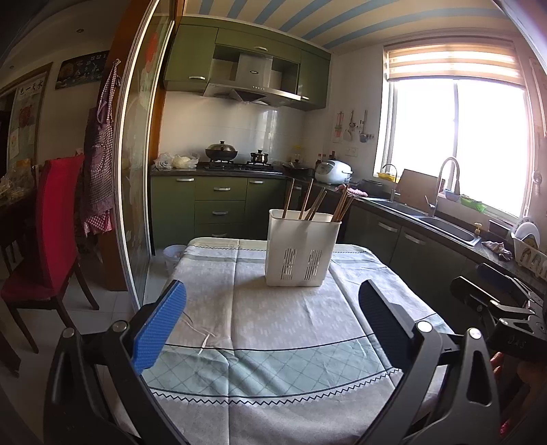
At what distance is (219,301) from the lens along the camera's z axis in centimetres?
37.7

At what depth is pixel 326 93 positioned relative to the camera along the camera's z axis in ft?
6.672

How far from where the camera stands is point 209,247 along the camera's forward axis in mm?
584

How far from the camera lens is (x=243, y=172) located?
1833 millimetres

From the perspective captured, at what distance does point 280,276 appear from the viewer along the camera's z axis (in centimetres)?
43.8

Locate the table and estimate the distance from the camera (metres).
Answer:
(274, 393), 0.207 metres

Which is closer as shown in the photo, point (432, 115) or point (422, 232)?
point (422, 232)

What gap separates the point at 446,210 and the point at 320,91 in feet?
5.874

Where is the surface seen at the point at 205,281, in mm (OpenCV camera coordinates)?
(-142, 124, 428)

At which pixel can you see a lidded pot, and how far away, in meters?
[220,150], 1.822 meters

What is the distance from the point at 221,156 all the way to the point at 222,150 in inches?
2.50

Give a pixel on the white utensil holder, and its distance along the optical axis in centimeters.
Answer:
(302, 248), 41.8 centimeters

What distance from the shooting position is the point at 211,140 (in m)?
2.099

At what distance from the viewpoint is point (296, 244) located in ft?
1.355

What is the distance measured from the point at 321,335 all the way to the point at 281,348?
0.252ft

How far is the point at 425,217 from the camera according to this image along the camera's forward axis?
1.038 meters

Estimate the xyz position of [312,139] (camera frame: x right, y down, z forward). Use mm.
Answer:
(489, -1022, 2366)

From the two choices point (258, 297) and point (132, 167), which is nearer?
point (258, 297)

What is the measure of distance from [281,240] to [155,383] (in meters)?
0.331

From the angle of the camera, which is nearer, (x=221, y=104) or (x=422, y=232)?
(x=422, y=232)
